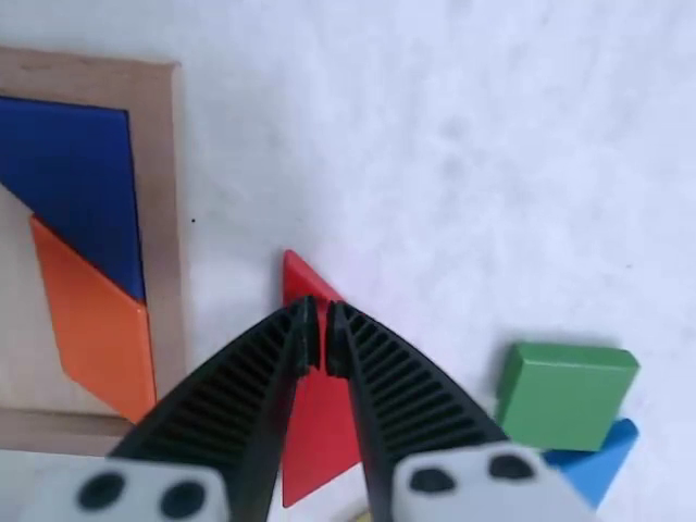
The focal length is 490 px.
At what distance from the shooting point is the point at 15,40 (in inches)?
4.45

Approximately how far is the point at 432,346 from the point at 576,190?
0.193 ft

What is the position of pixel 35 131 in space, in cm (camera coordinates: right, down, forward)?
(-7.5, -3.0, 11.4)

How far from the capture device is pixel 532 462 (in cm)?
7.7

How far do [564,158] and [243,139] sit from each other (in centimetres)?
7.9

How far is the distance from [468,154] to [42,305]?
12.6cm

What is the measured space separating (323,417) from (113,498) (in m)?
0.080

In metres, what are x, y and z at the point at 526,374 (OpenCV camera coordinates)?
(0.047, 0.032, 0.139)

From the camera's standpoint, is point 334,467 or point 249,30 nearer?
point 249,30

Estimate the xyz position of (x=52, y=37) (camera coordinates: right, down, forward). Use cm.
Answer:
(-7.1, -5.1, 11.2)

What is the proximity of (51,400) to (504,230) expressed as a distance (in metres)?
0.149

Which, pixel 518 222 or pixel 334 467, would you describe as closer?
pixel 518 222

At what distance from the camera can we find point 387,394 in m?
0.096

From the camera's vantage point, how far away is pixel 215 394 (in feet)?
0.311

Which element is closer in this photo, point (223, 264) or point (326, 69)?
point (326, 69)

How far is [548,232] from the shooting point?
0.129 m

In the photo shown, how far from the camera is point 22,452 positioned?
17.3cm

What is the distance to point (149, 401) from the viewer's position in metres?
0.146

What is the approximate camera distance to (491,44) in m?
0.110

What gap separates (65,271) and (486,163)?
111 mm

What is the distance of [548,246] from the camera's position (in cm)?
13.1
